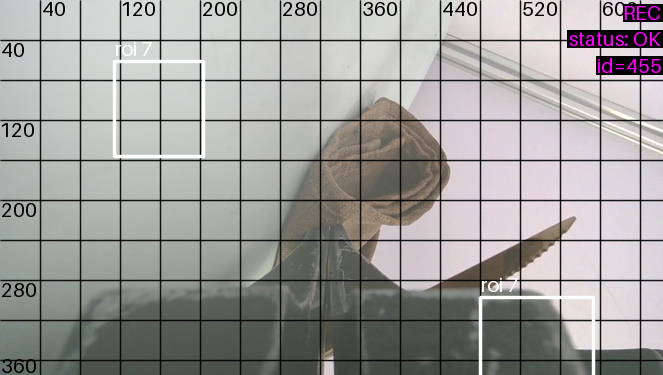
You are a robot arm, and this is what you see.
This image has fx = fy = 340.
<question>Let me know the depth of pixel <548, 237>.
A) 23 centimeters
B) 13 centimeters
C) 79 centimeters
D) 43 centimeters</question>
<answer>B</answer>
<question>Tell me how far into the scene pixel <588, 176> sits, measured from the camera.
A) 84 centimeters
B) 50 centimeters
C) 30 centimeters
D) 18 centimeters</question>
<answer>B</answer>
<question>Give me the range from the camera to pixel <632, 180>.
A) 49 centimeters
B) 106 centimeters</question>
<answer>A</answer>
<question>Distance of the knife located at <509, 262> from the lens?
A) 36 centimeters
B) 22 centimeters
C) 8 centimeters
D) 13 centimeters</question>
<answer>D</answer>
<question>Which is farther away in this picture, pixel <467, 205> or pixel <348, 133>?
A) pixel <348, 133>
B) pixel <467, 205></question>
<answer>B</answer>
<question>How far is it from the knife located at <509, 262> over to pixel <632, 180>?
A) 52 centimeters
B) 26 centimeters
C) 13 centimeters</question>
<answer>A</answer>
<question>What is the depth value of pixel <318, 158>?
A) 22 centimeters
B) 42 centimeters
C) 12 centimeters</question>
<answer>C</answer>
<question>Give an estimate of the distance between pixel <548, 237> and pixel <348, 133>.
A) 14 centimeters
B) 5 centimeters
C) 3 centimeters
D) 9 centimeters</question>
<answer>D</answer>
